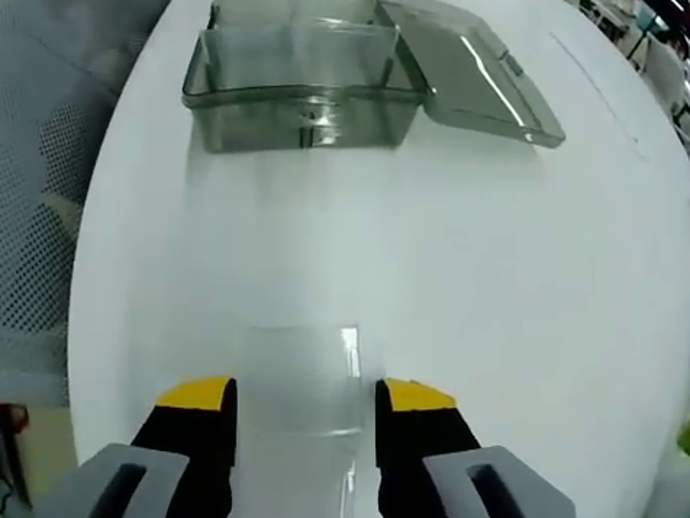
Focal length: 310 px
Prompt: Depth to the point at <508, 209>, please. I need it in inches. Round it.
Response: Approximately 7 in.

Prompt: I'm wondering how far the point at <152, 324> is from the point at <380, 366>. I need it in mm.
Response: Approximately 107 mm.

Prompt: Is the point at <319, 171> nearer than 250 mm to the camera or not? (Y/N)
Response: Y.

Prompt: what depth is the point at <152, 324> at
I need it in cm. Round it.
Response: Approximately 12 cm.

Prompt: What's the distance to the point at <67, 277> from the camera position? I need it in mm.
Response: Approximately 127 mm.

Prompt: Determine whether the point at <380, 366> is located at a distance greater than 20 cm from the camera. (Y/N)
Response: N.

